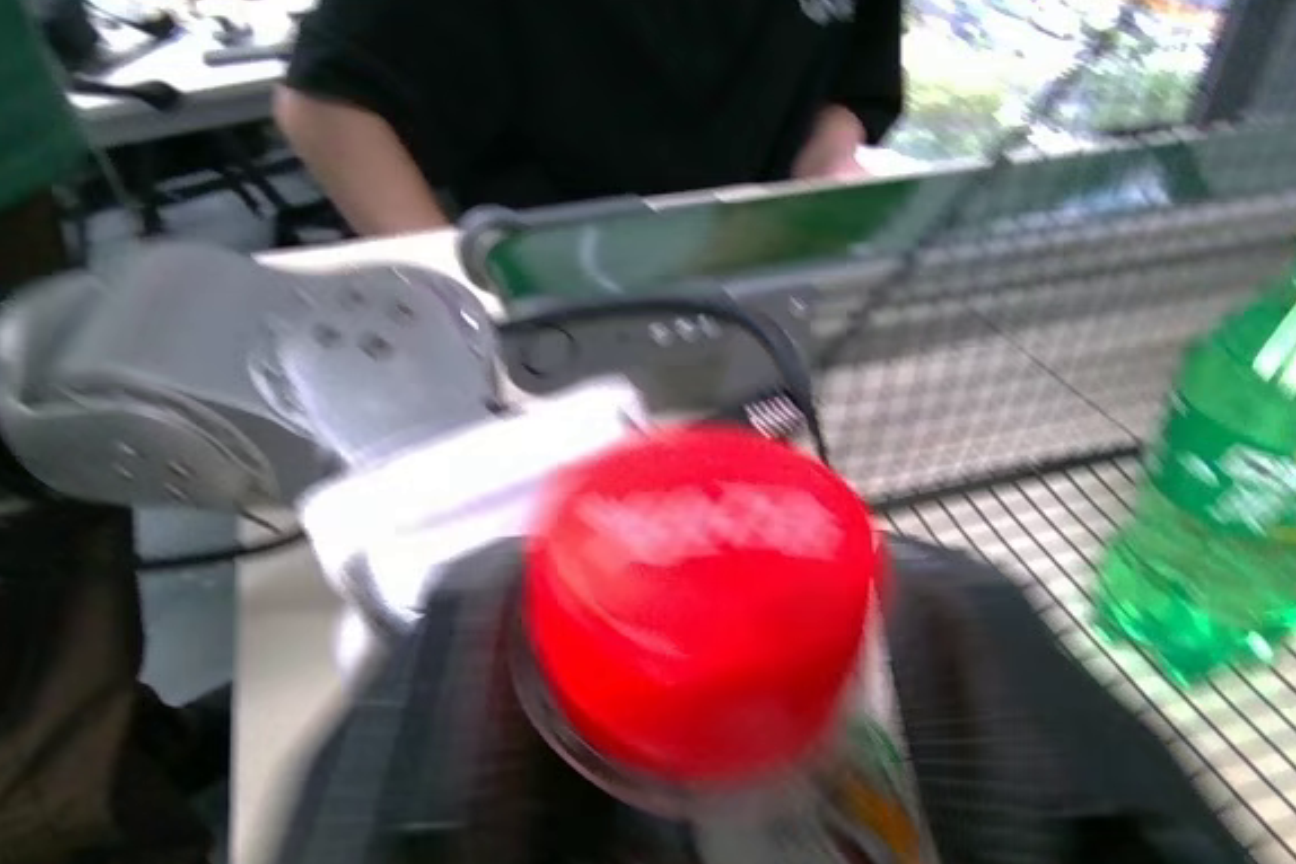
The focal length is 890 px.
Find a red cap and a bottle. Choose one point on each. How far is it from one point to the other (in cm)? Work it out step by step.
Red cap: at (703, 574), depth ≈ 6.9 cm
Bottle: at (1245, 504), depth ≈ 24.8 cm
Offset in the image plane ≈ 17.1 cm
Depth offset = 24.8 - 6.9 = 17.9 cm
Straight-line distance = sqrt(offset in the image plane^2 + depth offset^2) = sqrt(17.1^2 + 17.9^2) = 24.8 cm
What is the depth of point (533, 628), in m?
0.07
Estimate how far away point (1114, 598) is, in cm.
29.9
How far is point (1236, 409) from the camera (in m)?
0.24
